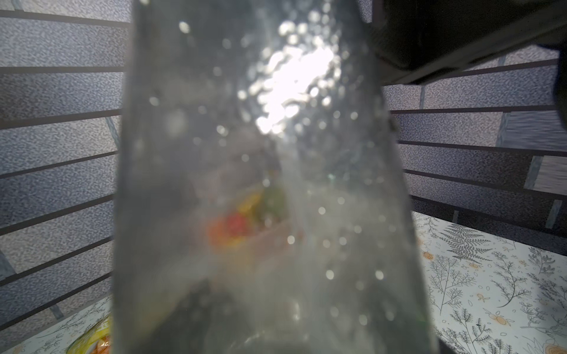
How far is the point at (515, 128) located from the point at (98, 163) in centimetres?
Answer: Roughly 97.3 cm.
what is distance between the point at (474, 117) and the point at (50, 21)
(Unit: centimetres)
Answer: Roughly 95.4 cm.
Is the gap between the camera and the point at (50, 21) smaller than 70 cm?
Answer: Yes.
